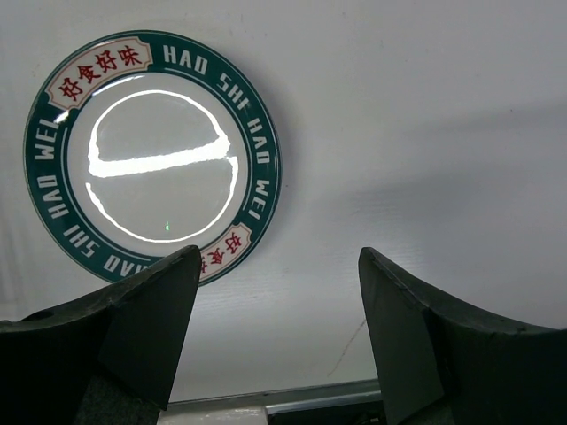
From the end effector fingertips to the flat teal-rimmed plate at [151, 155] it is 19 cm.
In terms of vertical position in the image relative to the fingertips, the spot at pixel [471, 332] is further down.
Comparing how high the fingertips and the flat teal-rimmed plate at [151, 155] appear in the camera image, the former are lower.
